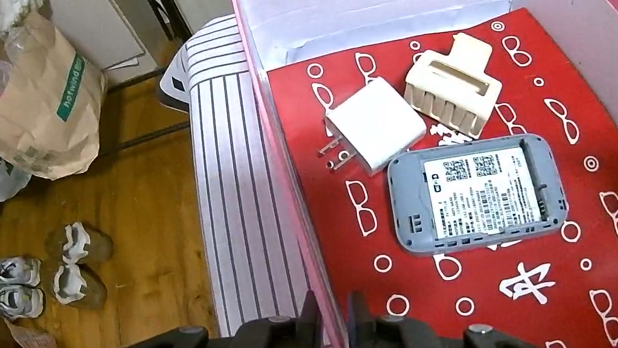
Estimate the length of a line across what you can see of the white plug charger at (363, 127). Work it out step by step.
True size ≈ 4.2 cm
Endpoints: (344, 102), (389, 160)
Size in the image = √((389 - 344)² + (160 - 102)²) = 73 px
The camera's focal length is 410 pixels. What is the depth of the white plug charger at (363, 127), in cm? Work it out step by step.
Distance = focal length × true size / size in the image = 410 × 4.2 / 73 = 23.6 cm
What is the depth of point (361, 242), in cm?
22.5
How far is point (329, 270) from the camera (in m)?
0.222
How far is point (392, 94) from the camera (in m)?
0.225
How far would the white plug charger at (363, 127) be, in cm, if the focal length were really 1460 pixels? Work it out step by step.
Distance = focal length × true size / size in the image = 1460 × 4.2 / 73 = 84.0 cm
